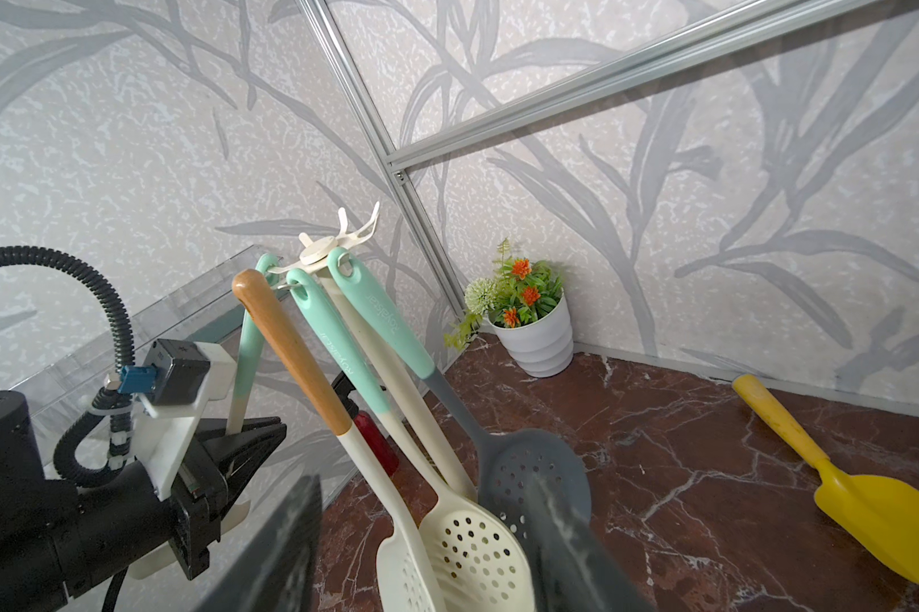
Prompt: Am I, at my fingertips, closer than 30 centimetres to the green handle located at (324, 319)?
Response: yes

